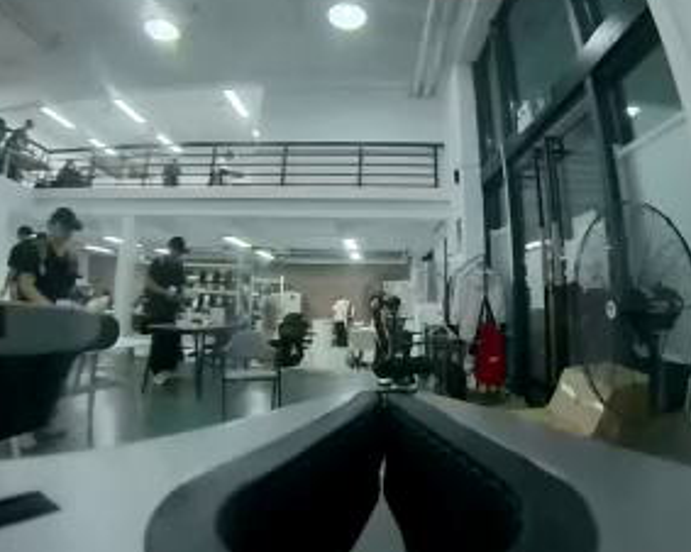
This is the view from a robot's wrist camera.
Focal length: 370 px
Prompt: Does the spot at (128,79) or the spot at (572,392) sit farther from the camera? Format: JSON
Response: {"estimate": "spot at (128,79)"}

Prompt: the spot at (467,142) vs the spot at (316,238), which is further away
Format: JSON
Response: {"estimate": "spot at (316,238)"}

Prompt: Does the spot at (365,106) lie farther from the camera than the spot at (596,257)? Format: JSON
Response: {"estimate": true}

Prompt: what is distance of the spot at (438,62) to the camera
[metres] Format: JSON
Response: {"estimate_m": 5.17}

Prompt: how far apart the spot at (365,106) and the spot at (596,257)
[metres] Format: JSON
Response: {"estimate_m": 4.97}

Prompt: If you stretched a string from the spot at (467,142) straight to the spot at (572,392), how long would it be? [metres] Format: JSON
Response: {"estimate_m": 3.99}

